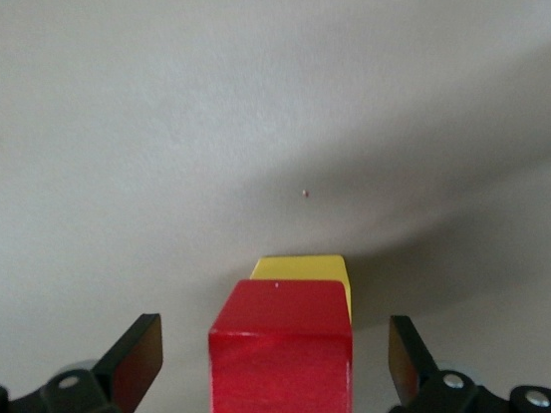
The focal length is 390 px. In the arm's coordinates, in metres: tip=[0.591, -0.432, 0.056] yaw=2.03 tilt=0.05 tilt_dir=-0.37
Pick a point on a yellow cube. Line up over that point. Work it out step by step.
Yellow cube: pixel (308, 266)
Spot straight below the gripper: (276, 324)
Gap right in the picture ≈ 0.012 m
Gap up in the picture ≈ 0.005 m
Picture right, in the arm's axes = (cos(yaw), sin(yaw)) = (cos(2.03), sin(2.03)) = (-0.443, 0.896)
Picture up, in the arm's axes = (-sin(yaw), cos(yaw)) = (-0.896, -0.443)
Move = gap right × picture right + gap up × picture up = 0.012 × (-0.443, 0.896) + 0.005 × (-0.896, -0.443) = (-0.010, 0.009) m
Target = tip + move = (0.591, -0.432) + (-0.010, 0.009) = (0.581, -0.423) m
Distance to move = √((-0.010)² + 0.009²) = 0.013 m
Lined up before the move (within 0.02 m)? 0.013 < 0.02, so yes
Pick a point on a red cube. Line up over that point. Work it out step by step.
Red cube: pixel (279, 343)
Spot straight below the gripper: (276, 324)
Gap right in the picture ≈ 0.004 m
Gap up in the picture ≈ 0.010 m (measured parallel to the ground, though from here the point appears below the landing spot)
Picture right, in the arm's axes = (cos(yaw), sin(yaw)) = (cos(2.03), sin(2.03)) = (-0.443, 0.896)
Picture up, in the arm's axes = (-sin(yaw), cos(yaw)) = (-0.896, -0.443)
Move = gap right × picture right + gap up × picture up = 0.004 × (-0.443, 0.896) + 0.010 × (-0.896, -0.443) = (-0.011, -0.001) m
Target = tip + move = (0.591, -0.432) + (-0.011, -0.001) = (0.580, -0.433) m
Distance to move = √((-0.011)² + (-0.001)²) = 0.011 m
Lined up before the move (within 0.02 m)? 0.011 < 0.02, so yes
